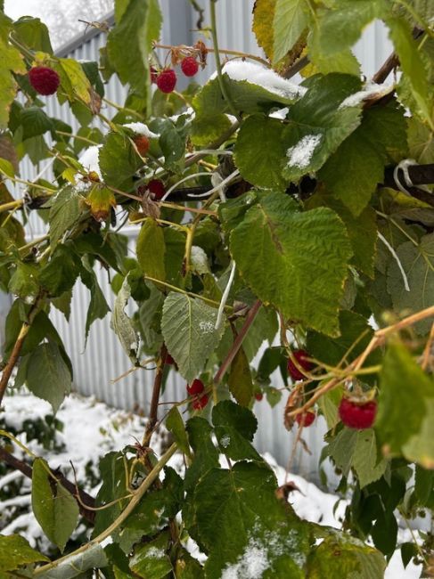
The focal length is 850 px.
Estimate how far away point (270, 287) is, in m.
0.512
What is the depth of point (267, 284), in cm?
51.3
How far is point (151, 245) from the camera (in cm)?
66.8
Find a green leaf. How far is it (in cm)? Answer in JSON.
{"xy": [294, 260], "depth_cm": 50.8}
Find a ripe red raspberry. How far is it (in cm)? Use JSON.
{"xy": [357, 413], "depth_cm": 42.4}
